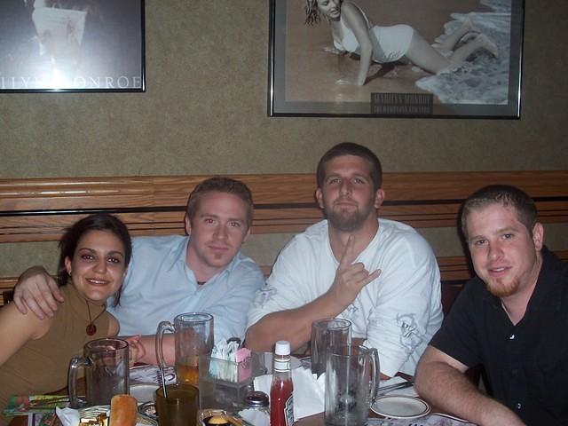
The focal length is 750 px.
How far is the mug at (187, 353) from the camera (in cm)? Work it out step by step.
Opposite edges: (185, 313), (186, 384)
Physical size ≈ 17.2 cm
Size in pixels = √((186 - 185)² + (384 - 313)²) = 71 px
Distance = focal length · physical size / size in pixels = 750 · 17.2 / 71 = 181.7 cm
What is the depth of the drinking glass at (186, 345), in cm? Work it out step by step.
Opposite edges: (196, 312), (196, 386)
Physical size ≈ 18.1 cm
Size in pixels = 386 - 312 = 74 px
Distance = focal length · physical size / size in pixels = 750 · 18.1 / 74 = 183.4 cm
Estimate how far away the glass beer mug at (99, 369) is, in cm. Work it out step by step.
Opposite edges: (98, 338), (98, 405)
Physical size ≈ 14.2 cm
Size in pixels = 405 - 338 = 67 px
Distance = focal length · physical size / size in pixels = 750 · 14.2 / 67 = 159.0 cm
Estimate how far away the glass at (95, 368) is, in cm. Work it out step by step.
Opposite edges: (97, 338), (97, 405)
Physical size ≈ 14.3 cm
Size in pixels = 405 - 338 = 67 px
Distance = focal length · physical size / size in pixels = 750 · 14.3 / 67 = 160.1 cm
